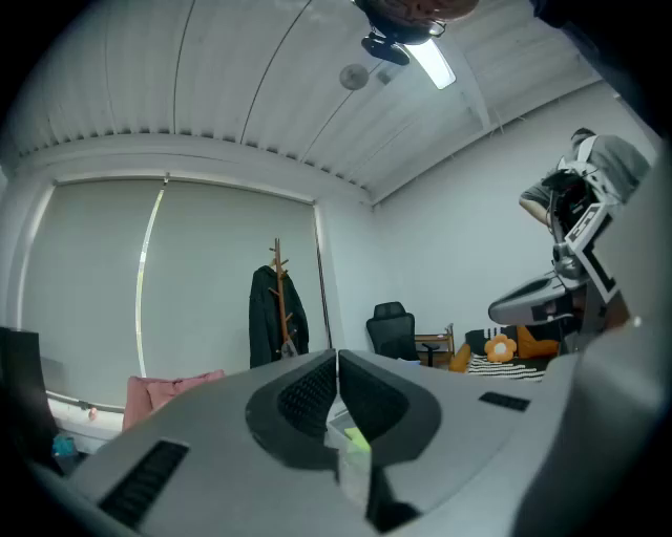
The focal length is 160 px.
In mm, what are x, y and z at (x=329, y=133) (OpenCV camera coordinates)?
(-68, -1599, 1513)

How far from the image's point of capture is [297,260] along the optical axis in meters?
1.810

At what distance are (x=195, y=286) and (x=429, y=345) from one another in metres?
2.154

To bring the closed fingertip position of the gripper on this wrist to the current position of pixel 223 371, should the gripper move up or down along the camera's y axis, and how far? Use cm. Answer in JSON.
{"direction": "down", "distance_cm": 63.1}

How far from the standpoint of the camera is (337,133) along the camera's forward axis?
1.523 meters

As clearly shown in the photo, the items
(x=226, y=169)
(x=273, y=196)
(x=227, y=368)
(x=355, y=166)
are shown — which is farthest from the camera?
(x=355, y=166)

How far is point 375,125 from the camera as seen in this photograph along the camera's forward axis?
143.0cm

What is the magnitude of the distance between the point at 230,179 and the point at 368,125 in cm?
171.4

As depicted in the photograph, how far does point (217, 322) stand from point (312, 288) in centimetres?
103.2

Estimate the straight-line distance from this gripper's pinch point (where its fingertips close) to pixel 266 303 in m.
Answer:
0.835

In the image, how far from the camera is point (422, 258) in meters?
2.030

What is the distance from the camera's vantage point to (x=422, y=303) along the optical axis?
1992mm

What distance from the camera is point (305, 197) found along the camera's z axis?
6.762ft

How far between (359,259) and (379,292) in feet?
1.723

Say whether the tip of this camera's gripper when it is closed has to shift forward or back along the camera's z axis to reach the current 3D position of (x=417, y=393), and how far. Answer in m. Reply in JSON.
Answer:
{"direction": "back", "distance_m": 0.055}

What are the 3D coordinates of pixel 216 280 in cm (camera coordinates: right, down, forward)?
(-107.3, 9.6, 124.4)

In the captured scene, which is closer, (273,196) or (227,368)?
(227,368)

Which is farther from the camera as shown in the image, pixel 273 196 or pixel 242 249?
pixel 273 196

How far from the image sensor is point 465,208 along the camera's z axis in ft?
5.161

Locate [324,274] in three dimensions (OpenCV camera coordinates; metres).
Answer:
(-0.121, 0.051, 1.901)

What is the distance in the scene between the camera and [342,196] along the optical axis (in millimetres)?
2276

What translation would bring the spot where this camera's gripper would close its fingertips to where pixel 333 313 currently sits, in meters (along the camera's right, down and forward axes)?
(-0.026, 0.434, 1.639)

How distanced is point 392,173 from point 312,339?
8.693ft

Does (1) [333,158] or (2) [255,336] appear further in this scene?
(1) [333,158]

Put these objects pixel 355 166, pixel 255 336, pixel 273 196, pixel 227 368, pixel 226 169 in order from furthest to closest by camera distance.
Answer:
pixel 355 166 → pixel 273 196 → pixel 226 169 → pixel 227 368 → pixel 255 336

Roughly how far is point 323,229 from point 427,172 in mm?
1780

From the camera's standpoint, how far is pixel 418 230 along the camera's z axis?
2085 millimetres
